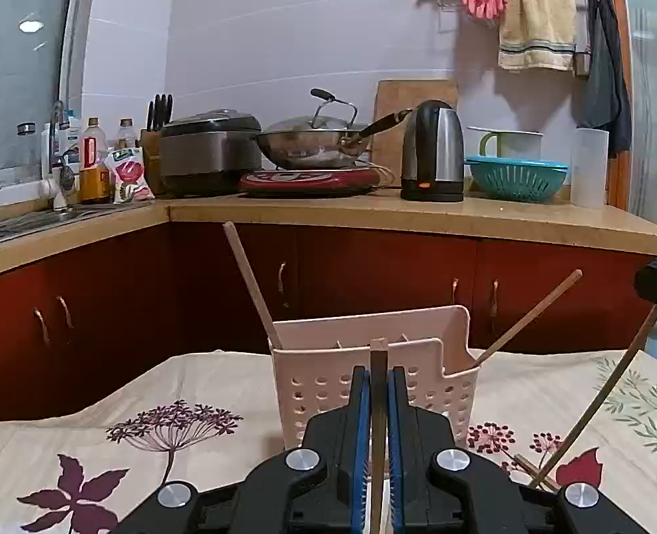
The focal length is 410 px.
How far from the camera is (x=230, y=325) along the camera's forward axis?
982 mm

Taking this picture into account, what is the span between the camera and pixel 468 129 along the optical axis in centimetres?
105.8

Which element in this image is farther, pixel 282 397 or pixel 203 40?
pixel 203 40

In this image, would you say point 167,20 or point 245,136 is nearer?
point 245,136

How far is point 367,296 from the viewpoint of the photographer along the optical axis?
815 millimetres

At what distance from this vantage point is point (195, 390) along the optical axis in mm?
538

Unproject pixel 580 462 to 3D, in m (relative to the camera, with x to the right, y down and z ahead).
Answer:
(0.256, 0.204, 0.331)

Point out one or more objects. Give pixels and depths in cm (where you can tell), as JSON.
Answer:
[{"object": "red-cabinet counter", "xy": [418, 212], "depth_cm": 73.3}, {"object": "pink perforated utensil basket", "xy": [335, 371], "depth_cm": 31.3}, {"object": "table", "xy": [45, 481]}, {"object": "wooden chopstick", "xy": [375, 488]}]

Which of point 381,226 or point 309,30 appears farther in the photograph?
point 309,30

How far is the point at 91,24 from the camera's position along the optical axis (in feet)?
3.73

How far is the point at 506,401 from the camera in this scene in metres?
0.46

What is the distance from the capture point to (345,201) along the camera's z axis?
880mm

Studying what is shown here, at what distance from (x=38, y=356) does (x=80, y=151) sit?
0.74 m

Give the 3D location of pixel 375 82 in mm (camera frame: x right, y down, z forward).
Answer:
(142, -608, 1254)

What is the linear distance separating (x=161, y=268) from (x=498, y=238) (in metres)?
0.77

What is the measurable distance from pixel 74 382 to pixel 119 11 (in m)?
1.38

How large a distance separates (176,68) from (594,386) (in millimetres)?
1792

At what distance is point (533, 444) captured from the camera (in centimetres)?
37.2
